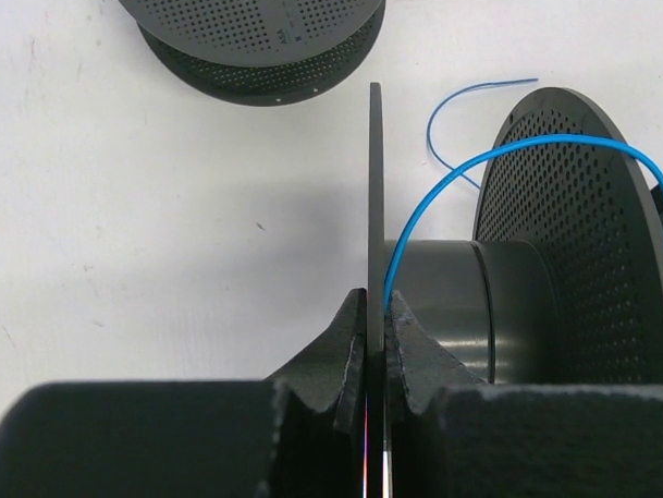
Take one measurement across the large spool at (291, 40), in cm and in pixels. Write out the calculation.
True size: about 17.3 cm
Edge pixels: (146, 40), (375, 40)
Size in the image = 375 - 146 = 229 px
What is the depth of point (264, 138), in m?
0.359
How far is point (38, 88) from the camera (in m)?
0.342
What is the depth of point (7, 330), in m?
0.319
